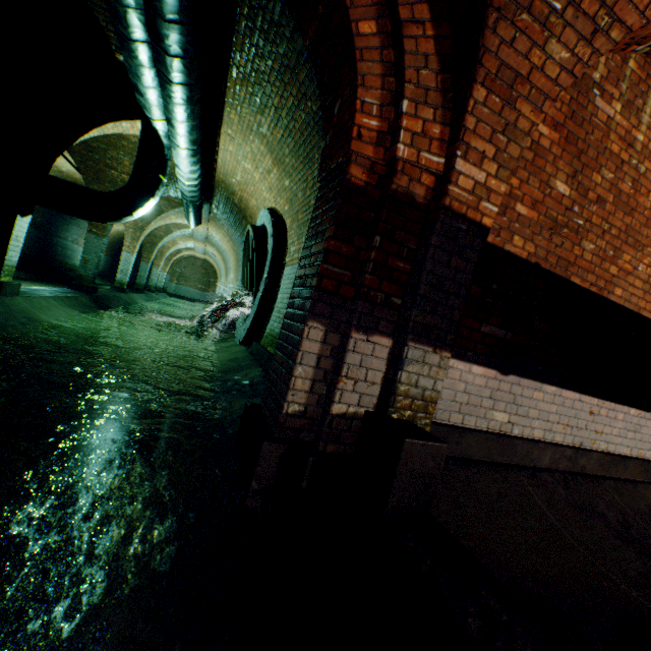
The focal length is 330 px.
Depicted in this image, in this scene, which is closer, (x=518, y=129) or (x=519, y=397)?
(x=518, y=129)

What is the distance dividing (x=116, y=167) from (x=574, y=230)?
445 inches

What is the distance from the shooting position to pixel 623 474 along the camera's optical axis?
12.0ft

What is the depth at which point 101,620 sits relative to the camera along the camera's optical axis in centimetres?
125

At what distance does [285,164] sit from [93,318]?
19.1 feet

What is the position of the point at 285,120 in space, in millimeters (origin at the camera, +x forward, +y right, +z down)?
(5133, -634, -3232)

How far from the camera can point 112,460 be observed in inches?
99.5

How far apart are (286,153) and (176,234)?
54.6ft

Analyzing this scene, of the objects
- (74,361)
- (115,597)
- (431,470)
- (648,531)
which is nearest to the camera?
(115,597)

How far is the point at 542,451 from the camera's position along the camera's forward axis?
3.13 m

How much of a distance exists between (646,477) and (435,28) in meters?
5.15

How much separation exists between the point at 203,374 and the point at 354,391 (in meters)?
3.71

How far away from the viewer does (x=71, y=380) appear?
154 inches

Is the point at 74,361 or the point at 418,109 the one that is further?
the point at 74,361

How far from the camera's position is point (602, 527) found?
8.79ft

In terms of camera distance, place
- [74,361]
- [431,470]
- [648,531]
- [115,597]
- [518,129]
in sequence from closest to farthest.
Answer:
[115,597], [431,470], [518,129], [648,531], [74,361]

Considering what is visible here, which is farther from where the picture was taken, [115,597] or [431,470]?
[431,470]

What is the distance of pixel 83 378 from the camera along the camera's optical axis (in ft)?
13.5

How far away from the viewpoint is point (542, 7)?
2.11 metres

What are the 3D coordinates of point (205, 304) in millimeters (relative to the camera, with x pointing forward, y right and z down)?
(34688, -12737, -2222)

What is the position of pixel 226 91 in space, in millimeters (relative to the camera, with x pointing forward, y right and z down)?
(5527, -1684, -3981)

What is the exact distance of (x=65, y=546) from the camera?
167 cm

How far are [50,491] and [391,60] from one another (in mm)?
3646
